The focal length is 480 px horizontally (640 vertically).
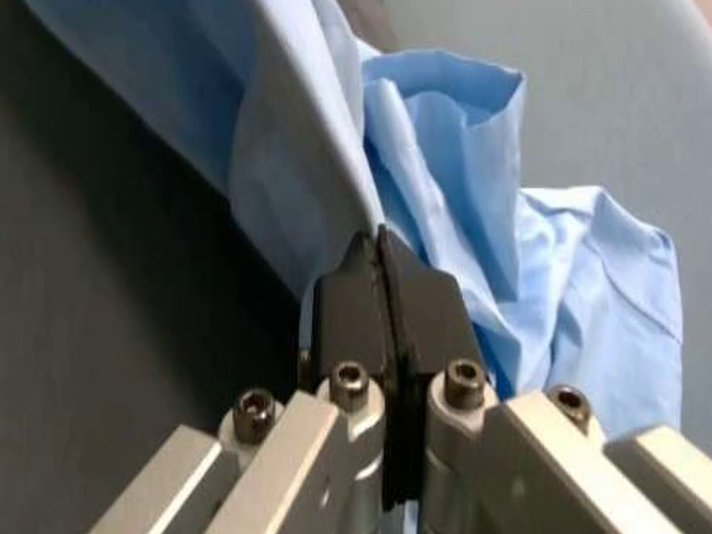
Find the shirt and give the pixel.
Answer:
[451,162]

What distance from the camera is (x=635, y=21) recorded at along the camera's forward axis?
600 millimetres

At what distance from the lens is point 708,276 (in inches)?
19.71

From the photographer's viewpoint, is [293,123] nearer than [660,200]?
Yes

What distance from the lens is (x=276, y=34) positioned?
0.128 m

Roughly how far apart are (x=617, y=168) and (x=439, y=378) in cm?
56.4

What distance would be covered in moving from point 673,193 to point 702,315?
10.5 centimetres

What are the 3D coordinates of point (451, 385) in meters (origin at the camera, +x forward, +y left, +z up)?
(0.094, -0.019, -0.018)

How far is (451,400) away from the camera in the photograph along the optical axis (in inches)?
3.71

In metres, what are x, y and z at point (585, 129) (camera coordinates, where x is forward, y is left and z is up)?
(0.602, -0.285, 0.129)

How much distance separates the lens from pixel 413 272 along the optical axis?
125 mm

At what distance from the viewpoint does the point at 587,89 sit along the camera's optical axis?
0.613 metres

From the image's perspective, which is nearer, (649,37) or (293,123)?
(293,123)

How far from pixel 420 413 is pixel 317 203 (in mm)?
69

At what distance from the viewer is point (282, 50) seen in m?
0.129

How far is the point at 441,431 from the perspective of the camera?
92 mm
